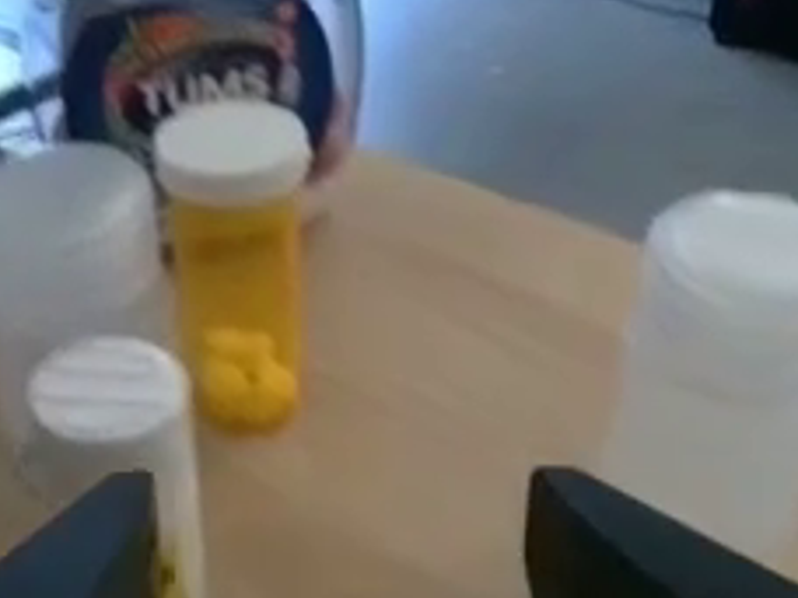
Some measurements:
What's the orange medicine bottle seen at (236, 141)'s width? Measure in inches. 0.9 inches
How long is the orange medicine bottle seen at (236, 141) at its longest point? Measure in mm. 64 millimeters
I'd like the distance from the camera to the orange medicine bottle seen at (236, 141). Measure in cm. 19.8 centimeters
